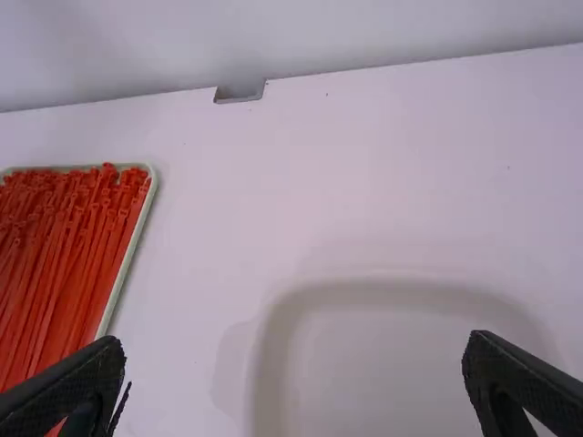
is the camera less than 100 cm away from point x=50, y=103 Yes.
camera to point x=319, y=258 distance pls Around 30.8 cm.
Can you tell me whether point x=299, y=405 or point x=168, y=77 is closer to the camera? Point x=299, y=405.
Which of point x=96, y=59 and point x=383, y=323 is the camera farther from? Point x=96, y=59.
